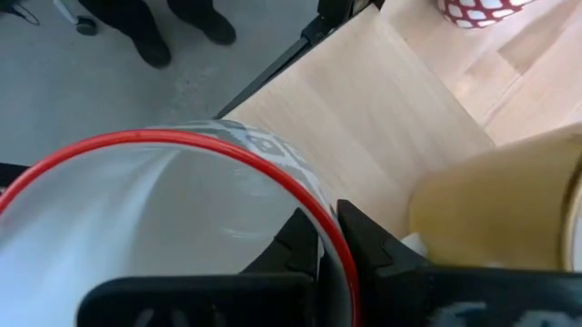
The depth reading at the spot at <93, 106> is 1044 millimetres.
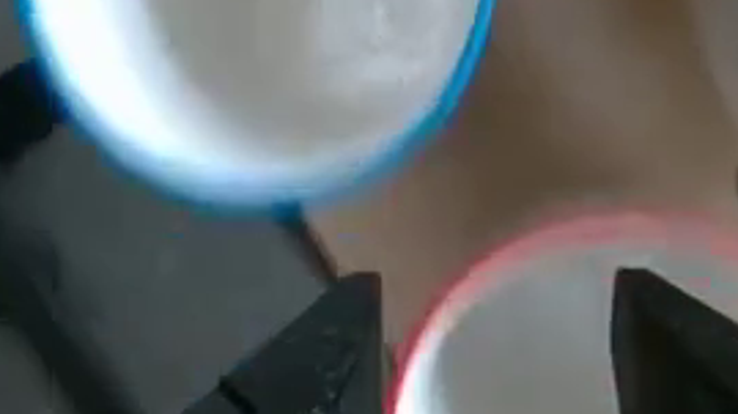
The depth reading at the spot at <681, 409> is 83 millimetres.
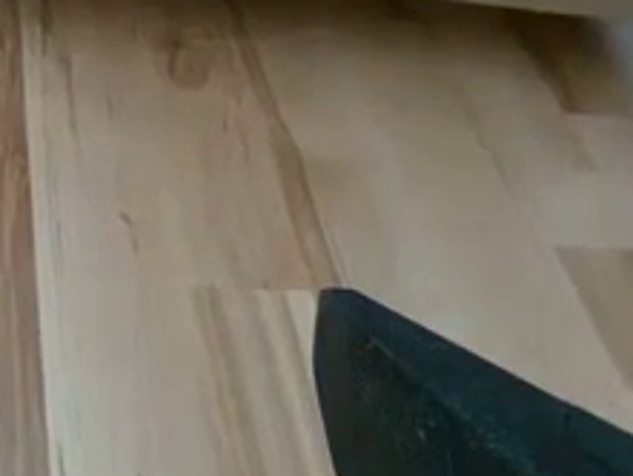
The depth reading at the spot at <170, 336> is 278 millimetres.
